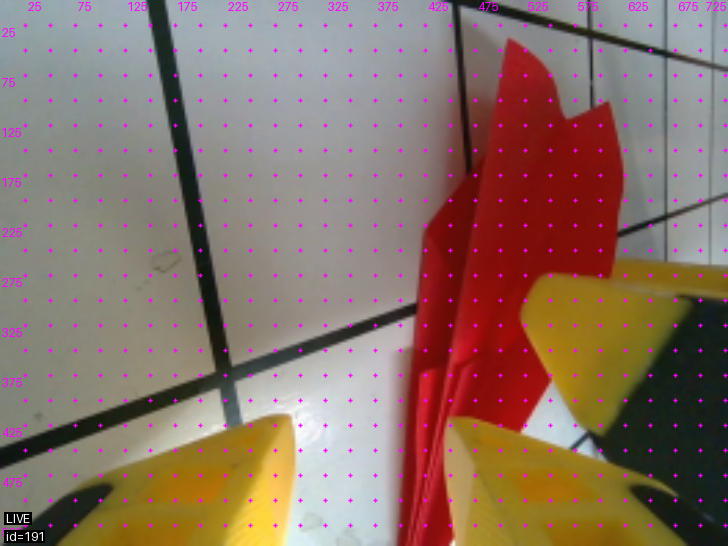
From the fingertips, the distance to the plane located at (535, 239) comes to 0.115 metres.
